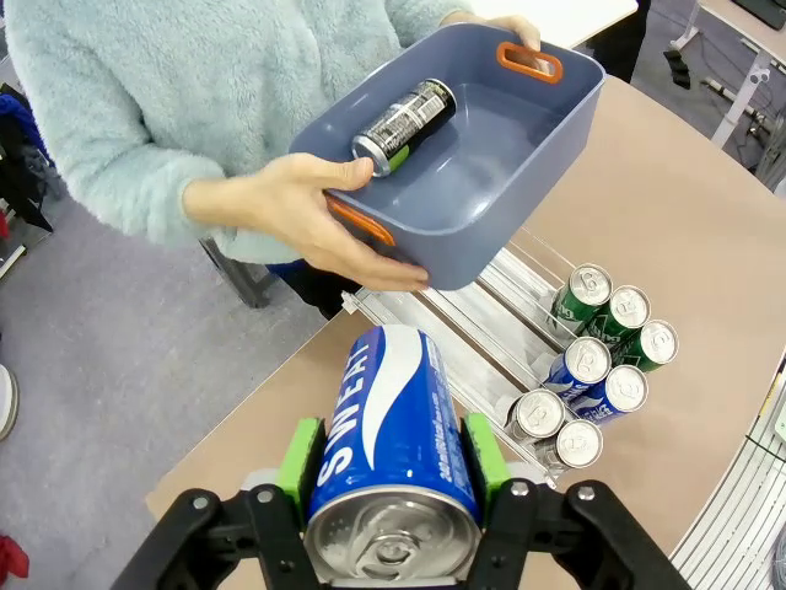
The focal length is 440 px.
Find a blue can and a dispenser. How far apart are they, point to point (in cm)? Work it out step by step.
Blue can: at (389, 412), depth ≈ 13.1 cm
Dispenser: at (485, 330), depth ≈ 60.5 cm
Offset across the image ≈ 12.7 cm
Depth offset = 60.5 - 13.1 = 47.4 cm
Total distance = sqrt(offset across the image^2 + depth offset^2) = sqrt(12.7^2 + 47.4^2) = 49.1 cm
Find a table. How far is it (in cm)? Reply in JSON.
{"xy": [701, 209], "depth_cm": 65.4}
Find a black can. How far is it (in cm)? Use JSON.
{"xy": [405, 119], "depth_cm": 44.0}
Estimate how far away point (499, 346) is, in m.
0.594
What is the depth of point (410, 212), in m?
0.455
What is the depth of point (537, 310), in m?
0.607
